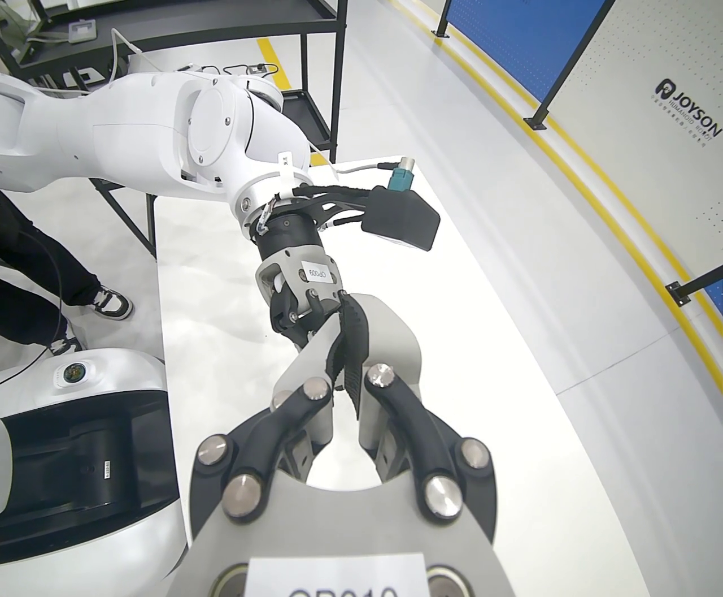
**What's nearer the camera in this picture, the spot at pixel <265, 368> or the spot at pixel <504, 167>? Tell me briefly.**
The spot at pixel <265, 368> is closer.

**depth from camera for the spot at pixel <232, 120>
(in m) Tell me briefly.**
I'd estimate 0.220m.

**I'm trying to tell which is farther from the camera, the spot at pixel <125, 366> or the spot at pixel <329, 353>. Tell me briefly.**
The spot at pixel <125, 366> is further away.

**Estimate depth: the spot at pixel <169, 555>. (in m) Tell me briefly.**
Somewhere near 0.489m.

